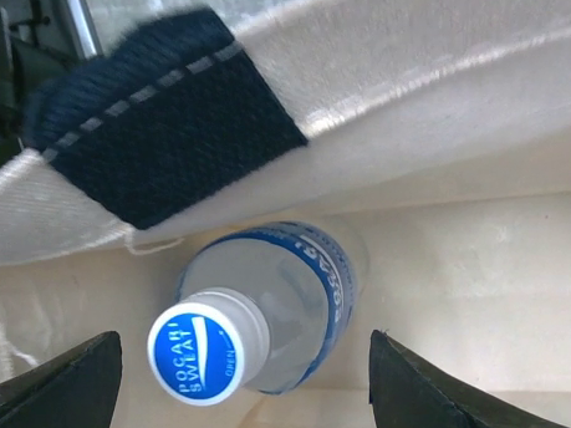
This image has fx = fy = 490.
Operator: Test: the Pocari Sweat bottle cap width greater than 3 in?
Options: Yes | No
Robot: No
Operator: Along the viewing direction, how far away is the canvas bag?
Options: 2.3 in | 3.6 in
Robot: 3.6 in
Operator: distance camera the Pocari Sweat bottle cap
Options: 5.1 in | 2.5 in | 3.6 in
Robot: 5.1 in
